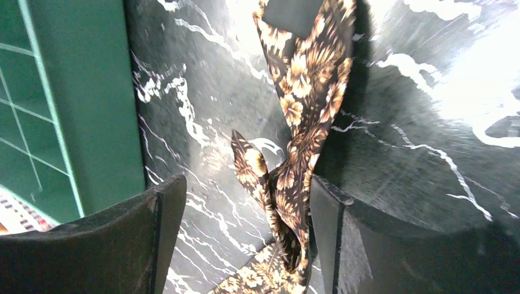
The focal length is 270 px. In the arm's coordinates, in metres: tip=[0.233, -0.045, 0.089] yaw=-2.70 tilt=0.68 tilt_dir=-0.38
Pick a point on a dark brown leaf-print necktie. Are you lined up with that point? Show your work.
Dark brown leaf-print necktie: pixel (309, 62)
Spot straight below the gripper: (284, 149)
Error right in the image ~ 0.013 m
Error up in the image ~ 0.060 m
Image right, in the arm's axes = (cos(yaw), sin(yaw)) = (cos(-2.70), sin(-2.70)) = (-0.904, -0.427)
Image up, in the arm's axes = (-sin(yaw), cos(yaw)) = (0.427, -0.904)
Move = error right * image right + error up * image up = 0.013 * (-0.904, -0.427) + 0.060 * (0.427, -0.904) = (0.014, -0.060) m
Goal = tip + move = (0.233, -0.045) + (0.014, -0.060) = (0.247, -0.105) m
Length of the move = sqrt(0.014**2 + (-0.060)**2) = 0.062 m
Lined up (within 0.02 m)? 0.062 >= 0.02, so no
